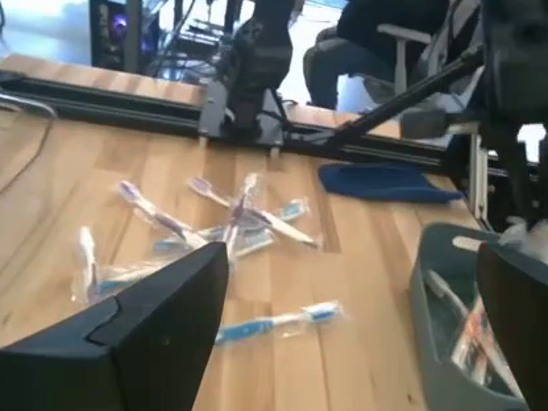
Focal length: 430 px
Question: State the gripper-frame displacement from the fingertips to the toothbrush at (320, 312). Roughly is fine. Use a full sentence.
Answer: To touch the toothbrush at (320, 312), the robot must shift its gripper 12mm to the left, 206mm down and 256mm forward.

